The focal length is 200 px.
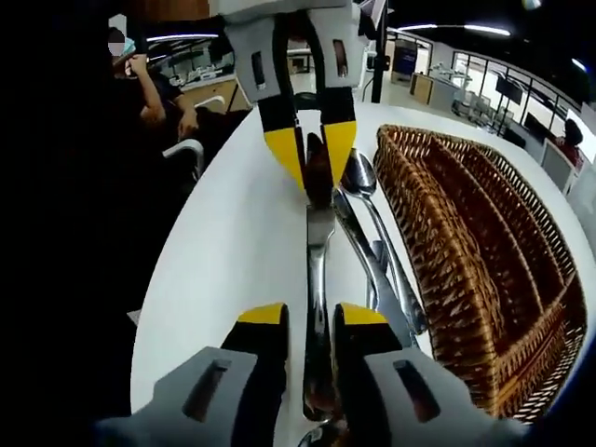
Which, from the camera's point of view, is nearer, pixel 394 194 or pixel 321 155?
pixel 321 155

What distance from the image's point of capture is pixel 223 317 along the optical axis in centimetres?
11.1

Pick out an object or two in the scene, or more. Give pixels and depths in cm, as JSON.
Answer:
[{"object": "knife", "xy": [368, 265], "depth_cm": 14.0}]

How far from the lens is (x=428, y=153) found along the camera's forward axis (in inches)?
8.79

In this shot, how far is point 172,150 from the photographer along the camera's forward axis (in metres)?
0.466

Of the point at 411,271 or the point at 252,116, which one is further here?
the point at 252,116

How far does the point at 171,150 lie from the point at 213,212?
0.472 m

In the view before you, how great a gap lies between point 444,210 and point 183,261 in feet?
0.849

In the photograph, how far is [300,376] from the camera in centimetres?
8.7

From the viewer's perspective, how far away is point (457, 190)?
0.567 feet

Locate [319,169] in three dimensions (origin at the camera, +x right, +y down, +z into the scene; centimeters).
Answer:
(0.8, -3.3, 13.1)

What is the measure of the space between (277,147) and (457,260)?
0.445ft

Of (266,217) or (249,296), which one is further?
(266,217)

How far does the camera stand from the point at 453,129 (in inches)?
14.74

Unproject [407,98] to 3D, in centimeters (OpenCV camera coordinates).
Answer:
(245.8, -295.9, 373.2)

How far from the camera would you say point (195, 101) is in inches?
60.85

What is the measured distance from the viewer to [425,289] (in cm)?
11.9

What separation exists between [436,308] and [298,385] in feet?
0.331
